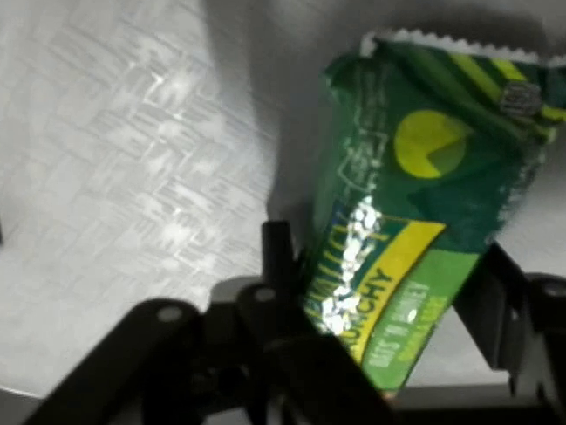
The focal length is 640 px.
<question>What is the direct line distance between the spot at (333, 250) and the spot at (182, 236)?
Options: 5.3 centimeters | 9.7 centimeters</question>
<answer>5.3 centimeters</answer>
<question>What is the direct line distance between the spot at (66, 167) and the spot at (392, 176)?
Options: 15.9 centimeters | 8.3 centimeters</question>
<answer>8.3 centimeters</answer>
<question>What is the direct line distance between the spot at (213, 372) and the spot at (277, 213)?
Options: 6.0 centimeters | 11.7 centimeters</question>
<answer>6.0 centimeters</answer>
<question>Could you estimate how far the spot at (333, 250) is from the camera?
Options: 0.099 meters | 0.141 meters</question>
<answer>0.141 meters</answer>
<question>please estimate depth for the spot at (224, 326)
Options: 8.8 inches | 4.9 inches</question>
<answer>4.9 inches</answer>
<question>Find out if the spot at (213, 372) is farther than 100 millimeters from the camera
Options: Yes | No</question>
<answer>Yes</answer>
